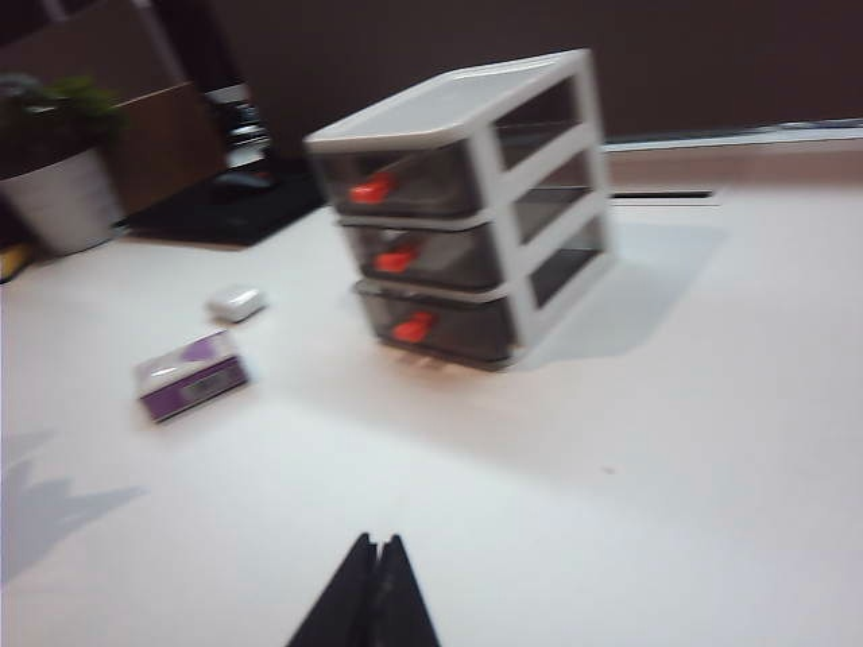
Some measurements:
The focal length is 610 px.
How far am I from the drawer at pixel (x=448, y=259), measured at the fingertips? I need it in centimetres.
Approx. 28.9 cm
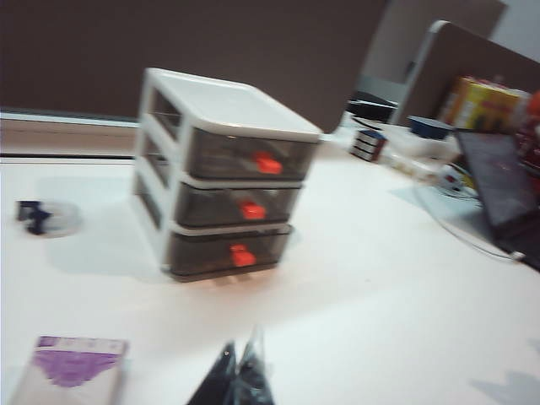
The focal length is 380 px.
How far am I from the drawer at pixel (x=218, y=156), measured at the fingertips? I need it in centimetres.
Approx. 24.2 cm
